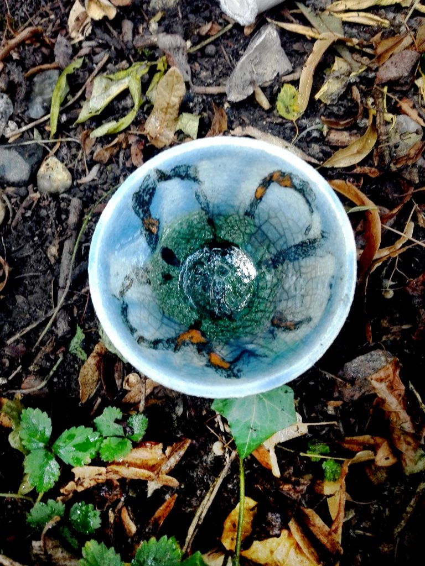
* **distance camera to the gray stone @ [258, 64]:** 322 mm
* **distance camera to the dry brown leaf @ [370, 221]:** 307 mm
* **the gray stone @ [258, 64] len:** 40 mm
